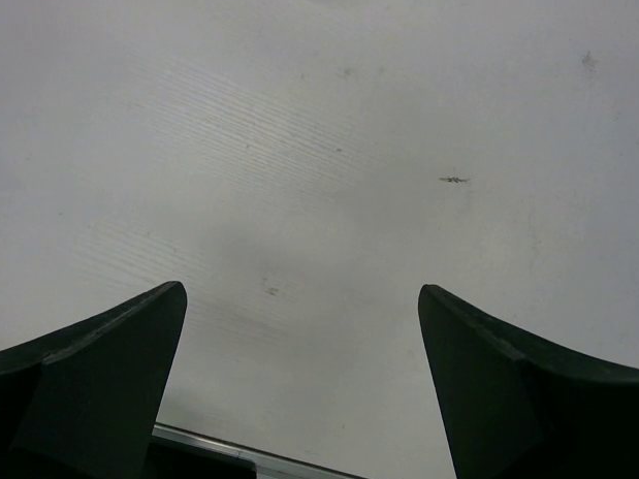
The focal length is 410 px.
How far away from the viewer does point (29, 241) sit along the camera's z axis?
301 mm

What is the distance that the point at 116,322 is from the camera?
100mm

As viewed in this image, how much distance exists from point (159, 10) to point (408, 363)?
0.37 metres

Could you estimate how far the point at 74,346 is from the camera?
0.279ft

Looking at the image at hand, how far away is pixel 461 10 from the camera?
36.8 cm

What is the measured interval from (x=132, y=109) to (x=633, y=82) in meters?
0.50

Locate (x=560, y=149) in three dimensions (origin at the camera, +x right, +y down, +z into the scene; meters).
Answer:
(0.248, -0.093, 0.415)

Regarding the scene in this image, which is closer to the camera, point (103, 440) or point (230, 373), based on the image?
point (103, 440)

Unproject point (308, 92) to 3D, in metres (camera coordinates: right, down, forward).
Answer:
(-0.009, -0.122, 0.339)

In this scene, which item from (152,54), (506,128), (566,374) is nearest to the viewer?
(566,374)

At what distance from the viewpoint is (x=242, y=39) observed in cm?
32.4

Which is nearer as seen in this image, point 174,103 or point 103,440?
point 103,440

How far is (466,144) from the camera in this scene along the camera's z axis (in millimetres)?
374

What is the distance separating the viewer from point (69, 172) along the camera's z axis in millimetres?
304

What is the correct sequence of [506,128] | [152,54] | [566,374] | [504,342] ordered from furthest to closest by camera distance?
[506,128]
[152,54]
[504,342]
[566,374]

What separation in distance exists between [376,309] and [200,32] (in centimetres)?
27.4

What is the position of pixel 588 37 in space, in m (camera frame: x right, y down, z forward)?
(0.276, -0.207, 0.413)

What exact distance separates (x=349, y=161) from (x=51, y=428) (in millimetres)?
307

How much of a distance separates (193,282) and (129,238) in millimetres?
60

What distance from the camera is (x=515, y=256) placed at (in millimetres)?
398

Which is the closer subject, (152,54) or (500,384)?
(500,384)

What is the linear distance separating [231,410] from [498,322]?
11.94 inches

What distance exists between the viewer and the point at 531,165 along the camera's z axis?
40.1 cm
